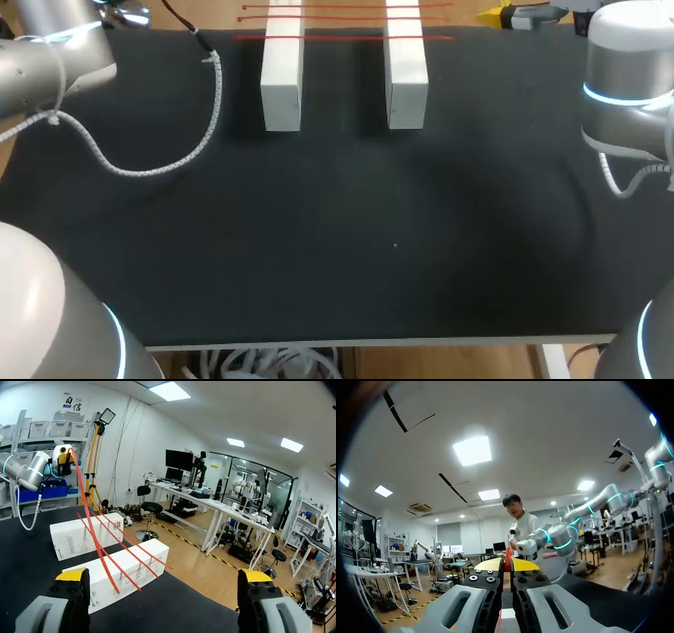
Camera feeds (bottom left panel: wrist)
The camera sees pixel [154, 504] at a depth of 2.02 m.
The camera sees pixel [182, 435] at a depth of 3.90 m.
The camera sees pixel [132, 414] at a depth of 2.32 m.
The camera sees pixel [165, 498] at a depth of 4.22 m.
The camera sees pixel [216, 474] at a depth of 5.54 m.
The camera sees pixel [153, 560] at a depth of 0.32 m.
